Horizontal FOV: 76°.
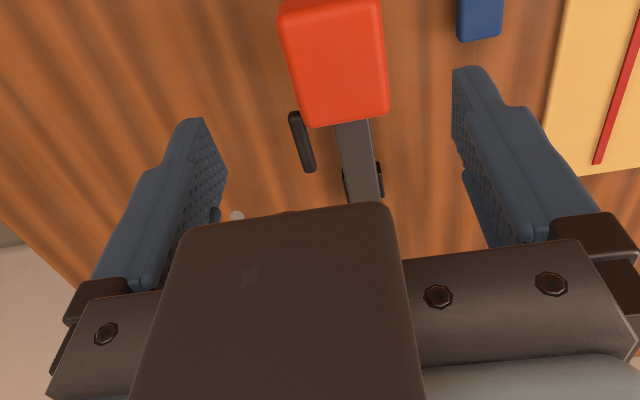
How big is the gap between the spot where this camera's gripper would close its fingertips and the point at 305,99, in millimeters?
153

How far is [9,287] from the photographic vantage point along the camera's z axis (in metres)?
1.58

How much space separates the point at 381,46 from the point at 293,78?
0.213 feet

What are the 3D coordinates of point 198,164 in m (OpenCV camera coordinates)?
(-0.042, -0.012, 0.141)

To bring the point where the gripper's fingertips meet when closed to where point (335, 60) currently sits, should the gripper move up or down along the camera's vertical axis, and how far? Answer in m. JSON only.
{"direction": "up", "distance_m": 0.067}

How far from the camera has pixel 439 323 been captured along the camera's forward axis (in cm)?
6.4

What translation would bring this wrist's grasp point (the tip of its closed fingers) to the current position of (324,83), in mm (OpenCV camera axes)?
(0, -55, 137)

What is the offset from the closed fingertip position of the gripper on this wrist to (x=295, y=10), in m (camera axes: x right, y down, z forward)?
(-0.019, -0.094, 0.109)

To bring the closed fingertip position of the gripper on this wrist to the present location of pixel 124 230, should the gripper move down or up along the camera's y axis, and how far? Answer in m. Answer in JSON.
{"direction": "down", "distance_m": 0.037}

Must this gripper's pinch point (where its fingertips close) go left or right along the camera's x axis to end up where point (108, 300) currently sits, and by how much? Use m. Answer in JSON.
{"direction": "left", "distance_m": 0.046}

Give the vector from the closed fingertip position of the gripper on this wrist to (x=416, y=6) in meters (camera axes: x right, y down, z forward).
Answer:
(0.080, -0.138, 0.196)

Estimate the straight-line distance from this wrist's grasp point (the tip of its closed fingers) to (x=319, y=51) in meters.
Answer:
0.14

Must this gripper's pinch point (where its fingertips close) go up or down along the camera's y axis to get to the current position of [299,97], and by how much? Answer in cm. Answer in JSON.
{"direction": "up", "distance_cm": 4.7}

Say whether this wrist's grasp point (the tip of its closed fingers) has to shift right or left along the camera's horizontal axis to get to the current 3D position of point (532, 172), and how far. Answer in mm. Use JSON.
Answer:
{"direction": "right", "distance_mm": 47}

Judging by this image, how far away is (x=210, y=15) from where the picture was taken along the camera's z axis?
0.36m

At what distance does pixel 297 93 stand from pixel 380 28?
0.240ft

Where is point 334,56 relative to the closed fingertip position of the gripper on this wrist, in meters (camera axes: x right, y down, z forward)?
(0.006, -0.070, 0.123)

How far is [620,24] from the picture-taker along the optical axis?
1.165ft

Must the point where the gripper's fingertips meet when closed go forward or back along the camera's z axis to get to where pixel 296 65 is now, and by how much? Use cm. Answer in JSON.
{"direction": "forward", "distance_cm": 12.7}

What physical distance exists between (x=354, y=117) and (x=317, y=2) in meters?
0.09
